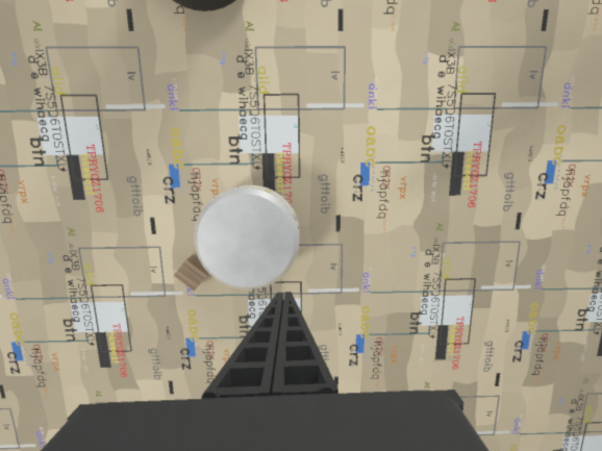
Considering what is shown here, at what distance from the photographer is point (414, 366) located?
0.955ft

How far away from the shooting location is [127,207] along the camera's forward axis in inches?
10.05

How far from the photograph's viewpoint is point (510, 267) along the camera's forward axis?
0.268 metres

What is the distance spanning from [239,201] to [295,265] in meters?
0.085

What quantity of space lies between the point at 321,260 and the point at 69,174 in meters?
0.235

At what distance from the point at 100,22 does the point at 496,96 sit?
0.331m

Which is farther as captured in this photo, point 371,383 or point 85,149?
point 371,383

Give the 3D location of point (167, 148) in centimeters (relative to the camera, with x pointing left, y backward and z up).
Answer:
(11.5, -24.4, 6.7)

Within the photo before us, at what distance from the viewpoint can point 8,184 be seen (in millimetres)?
251

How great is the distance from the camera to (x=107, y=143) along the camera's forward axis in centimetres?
24.3

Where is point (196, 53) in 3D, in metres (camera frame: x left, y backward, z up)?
(0.085, -0.228, 0.140)

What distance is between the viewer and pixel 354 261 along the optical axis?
10.50 inches

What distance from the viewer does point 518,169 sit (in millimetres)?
248

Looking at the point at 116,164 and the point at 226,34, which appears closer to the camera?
the point at 226,34

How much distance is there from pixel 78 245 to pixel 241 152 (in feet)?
0.565

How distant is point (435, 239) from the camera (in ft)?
0.860
